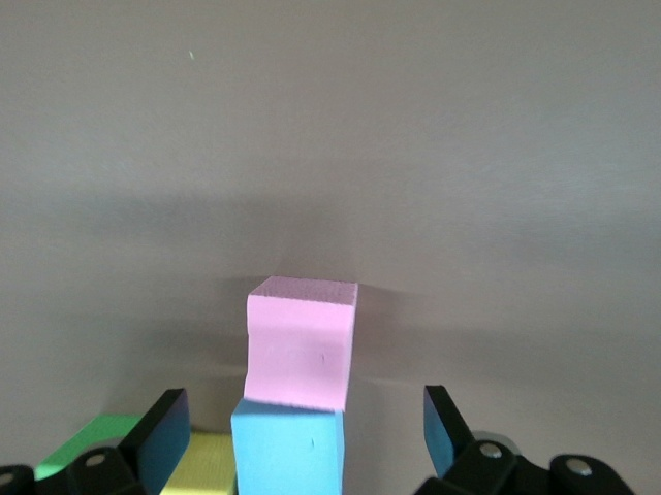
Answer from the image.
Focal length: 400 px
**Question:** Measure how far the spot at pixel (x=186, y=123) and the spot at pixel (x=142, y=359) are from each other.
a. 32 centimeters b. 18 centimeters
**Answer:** b

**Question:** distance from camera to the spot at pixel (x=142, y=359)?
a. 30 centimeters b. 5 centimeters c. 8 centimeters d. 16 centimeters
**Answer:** a

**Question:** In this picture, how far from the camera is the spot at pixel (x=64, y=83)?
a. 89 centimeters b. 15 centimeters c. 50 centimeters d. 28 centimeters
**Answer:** d

